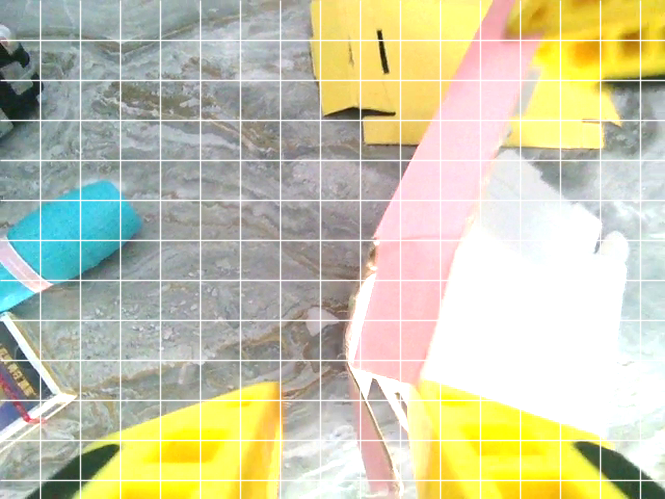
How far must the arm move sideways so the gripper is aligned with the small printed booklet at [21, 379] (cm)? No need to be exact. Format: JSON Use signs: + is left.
{"left_cm": 17}

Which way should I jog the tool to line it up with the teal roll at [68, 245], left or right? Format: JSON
{"estimate": "left"}

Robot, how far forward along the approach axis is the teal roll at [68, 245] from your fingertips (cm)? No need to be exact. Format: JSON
{"estimate_cm": 14}

